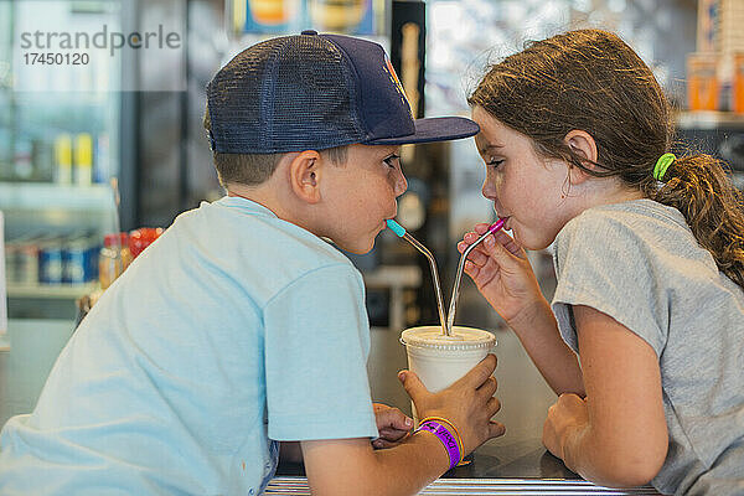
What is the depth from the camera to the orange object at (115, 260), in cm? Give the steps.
Edges: (108, 234), (108, 286)
Physical size parallel to the image plane ≈ 9.0 cm
Size in pixels = 286 − 234 = 52 px
Focal length ≈ 860 px
Depth = focal length × physical size ÷ size in pixels = 860 × 9.0 ÷ 52 = 148.8 cm
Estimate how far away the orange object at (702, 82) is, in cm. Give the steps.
Edges: (703, 53), (702, 111)
Physical size parallel to the image plane ≈ 20.1 cm
Size in pixels = √((703 − 702)² + (111 − 53)²) = 58 px
Depth = focal length × physical size ÷ size in pixels = 860 × 20.1 ÷ 58 = 298.0 cm
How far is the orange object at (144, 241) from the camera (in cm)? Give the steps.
Edges: (132, 258), (163, 229)
Physical size parallel to the image plane ≈ 7.1 cm
Size in pixels = √((163 − 132)² + (258 − 229)²) = 42 px
Depth = focal length × physical size ÷ size in pixels = 860 × 7.1 ÷ 42 = 145.4 cm
